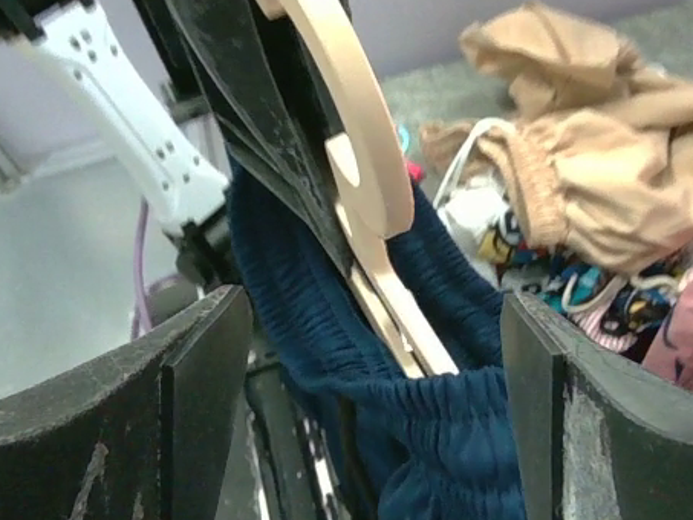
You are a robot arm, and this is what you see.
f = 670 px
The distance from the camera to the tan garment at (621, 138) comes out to 0.614 metres.
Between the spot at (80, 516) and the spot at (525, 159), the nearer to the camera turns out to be the spot at (80, 516).
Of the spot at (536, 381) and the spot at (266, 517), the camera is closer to the spot at (536, 381).
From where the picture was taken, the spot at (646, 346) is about 0.582 metres away.
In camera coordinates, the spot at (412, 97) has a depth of 0.862 metres.
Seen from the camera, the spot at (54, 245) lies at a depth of 0.790 metres.
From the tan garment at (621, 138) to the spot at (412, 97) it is 0.321 metres.
